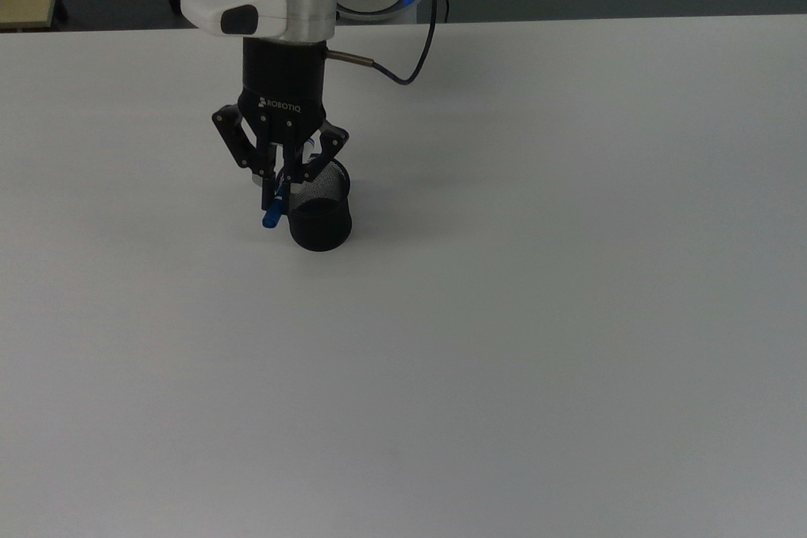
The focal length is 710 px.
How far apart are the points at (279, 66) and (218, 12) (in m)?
0.073
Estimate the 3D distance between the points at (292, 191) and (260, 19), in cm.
18.0
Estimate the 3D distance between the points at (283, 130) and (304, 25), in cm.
10.6
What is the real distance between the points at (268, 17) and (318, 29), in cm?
4.7
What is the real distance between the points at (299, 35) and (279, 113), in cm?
8.8
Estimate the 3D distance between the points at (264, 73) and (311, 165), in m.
0.101
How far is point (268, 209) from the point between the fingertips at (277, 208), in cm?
1.2
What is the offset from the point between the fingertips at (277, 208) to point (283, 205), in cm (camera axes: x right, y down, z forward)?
1.0, -0.2, -1.5
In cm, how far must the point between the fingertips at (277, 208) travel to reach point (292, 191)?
3.2
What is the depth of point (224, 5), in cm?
56.6
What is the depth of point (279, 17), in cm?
59.1
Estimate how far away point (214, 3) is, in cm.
56.8
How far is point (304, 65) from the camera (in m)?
0.629
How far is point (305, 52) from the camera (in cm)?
62.5
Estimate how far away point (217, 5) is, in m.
0.567
